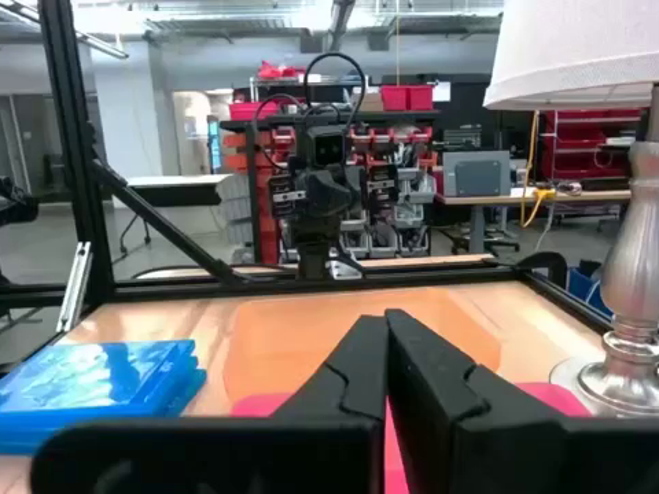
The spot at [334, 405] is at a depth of 6.1cm.
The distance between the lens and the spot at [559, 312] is 63.4cm.
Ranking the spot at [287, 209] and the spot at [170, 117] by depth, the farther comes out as the spot at [170, 117].
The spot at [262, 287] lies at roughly 76.6cm from the camera.
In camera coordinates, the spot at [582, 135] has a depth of 461.3cm.
